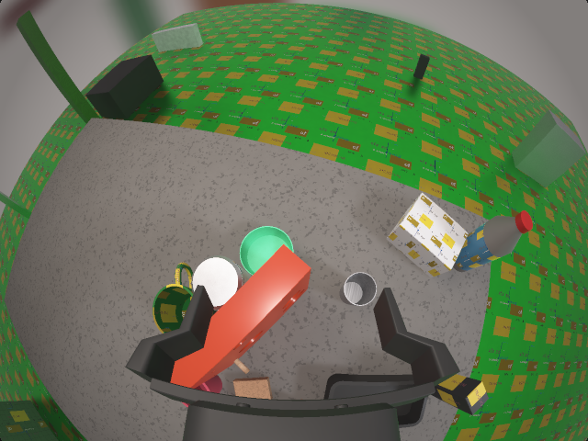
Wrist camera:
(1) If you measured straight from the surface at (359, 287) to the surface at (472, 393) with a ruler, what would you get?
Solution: 24.6 cm
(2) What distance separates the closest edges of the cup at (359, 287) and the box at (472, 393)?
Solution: 18.5 cm
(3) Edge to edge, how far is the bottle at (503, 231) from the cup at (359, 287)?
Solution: 18.6 cm
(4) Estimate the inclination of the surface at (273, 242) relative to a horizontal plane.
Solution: 0°
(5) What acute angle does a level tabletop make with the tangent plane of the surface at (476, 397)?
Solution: 0°
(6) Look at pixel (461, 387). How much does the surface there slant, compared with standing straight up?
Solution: 0°
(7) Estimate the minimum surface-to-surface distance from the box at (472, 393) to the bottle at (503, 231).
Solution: 18.5 cm
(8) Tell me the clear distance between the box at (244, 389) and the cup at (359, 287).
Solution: 17.1 cm
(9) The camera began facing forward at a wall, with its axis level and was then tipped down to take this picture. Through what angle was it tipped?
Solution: 67°
